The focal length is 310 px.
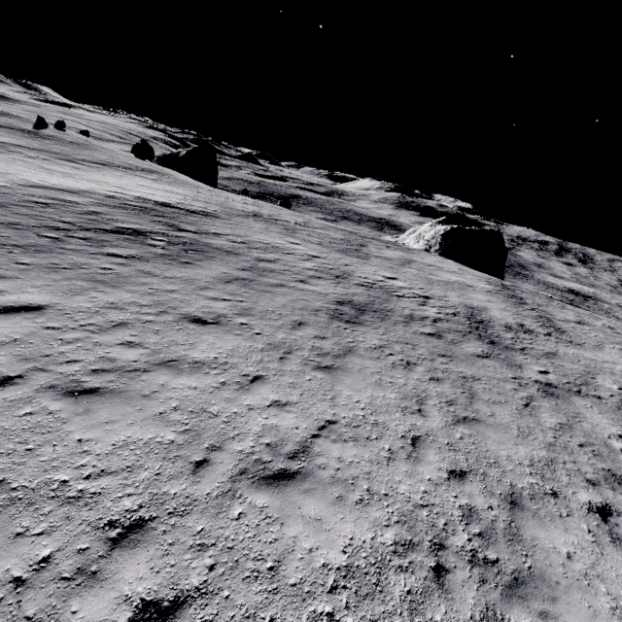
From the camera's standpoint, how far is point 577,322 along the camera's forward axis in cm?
2411

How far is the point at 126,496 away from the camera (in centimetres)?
459

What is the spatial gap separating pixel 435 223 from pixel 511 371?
4366 cm

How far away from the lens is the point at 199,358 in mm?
8133

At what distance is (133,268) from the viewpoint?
1219cm

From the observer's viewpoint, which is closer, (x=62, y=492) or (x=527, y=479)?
(x=62, y=492)

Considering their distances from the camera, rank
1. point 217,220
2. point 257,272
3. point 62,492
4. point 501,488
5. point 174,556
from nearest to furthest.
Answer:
point 174,556 → point 62,492 → point 501,488 → point 257,272 → point 217,220

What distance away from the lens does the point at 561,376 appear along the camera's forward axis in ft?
44.6

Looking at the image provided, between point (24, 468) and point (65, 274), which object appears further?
point (65, 274)

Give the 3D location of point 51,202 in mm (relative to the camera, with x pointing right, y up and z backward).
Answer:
(-14237, 5934, -17031)

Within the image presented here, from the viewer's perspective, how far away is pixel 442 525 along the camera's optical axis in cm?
549

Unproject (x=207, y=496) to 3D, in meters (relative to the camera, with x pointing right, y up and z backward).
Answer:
(-1.63, -2.91, -4.89)

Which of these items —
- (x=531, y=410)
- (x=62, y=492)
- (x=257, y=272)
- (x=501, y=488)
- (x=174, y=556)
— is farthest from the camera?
(x=257, y=272)

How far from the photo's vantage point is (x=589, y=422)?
34.3 feet

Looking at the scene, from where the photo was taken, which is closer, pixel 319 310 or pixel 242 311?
pixel 242 311

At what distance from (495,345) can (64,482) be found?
1643 centimetres

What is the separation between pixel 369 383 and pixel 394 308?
7912 mm

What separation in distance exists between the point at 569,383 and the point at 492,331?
4.41 m

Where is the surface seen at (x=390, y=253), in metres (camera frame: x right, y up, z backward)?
(7.88, 5.75, -30.94)

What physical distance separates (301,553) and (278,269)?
13.9 metres

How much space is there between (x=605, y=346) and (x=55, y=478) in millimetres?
27167

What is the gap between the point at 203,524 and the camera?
177 inches

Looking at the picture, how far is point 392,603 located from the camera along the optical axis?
421cm
